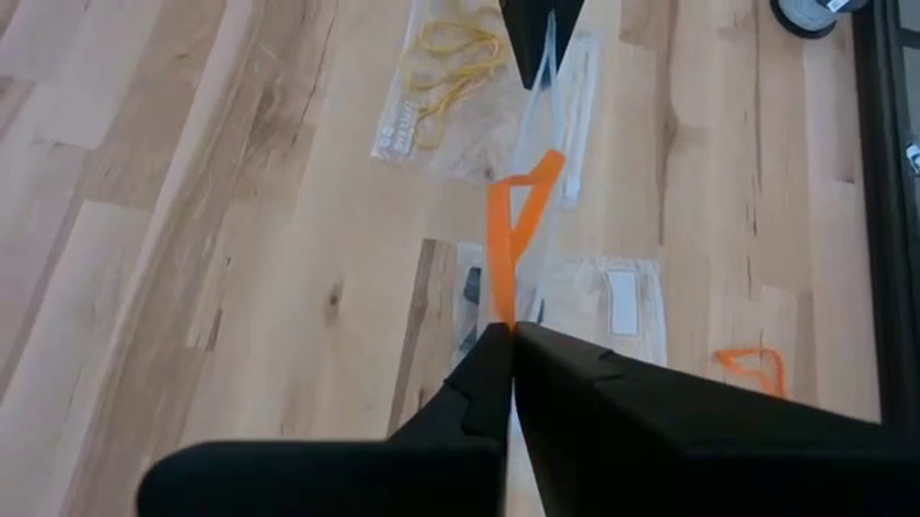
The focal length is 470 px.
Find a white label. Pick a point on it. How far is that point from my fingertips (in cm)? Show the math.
Where the fingertips would meet: at (507, 341), depth: about 10.9 cm
White label: at (621, 279), depth: about 33.9 cm
Ahead = object depth - fingertip depth = 33.9 - 10.9 = 23.0 cm
Right of the fingertips: about 10.6 cm
Down from the fingertips: about -0.6 cm
Distance = sqrt(ahead^2 + right^2 + down^2) = sqrt(23.0^2 + 10.6^2 + (-0.6)^2) = 25.3 cm
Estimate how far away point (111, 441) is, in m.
0.270
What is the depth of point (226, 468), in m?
0.034
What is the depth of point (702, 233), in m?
0.359
